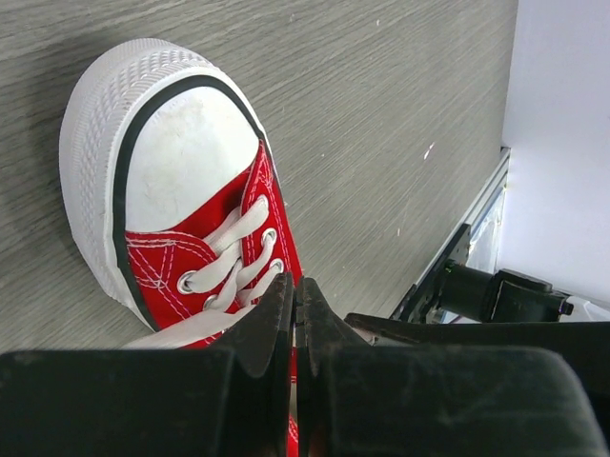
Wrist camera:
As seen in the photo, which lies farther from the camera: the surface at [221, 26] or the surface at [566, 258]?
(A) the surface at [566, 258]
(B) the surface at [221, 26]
A
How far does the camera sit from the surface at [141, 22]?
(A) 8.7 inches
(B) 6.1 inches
B
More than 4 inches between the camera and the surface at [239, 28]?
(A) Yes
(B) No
A
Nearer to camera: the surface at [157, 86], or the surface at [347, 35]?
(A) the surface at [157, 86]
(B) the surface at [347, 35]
A
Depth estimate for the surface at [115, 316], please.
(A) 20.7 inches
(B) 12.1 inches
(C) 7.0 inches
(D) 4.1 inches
C
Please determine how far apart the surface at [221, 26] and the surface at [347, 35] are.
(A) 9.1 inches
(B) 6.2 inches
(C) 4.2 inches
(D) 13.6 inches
C
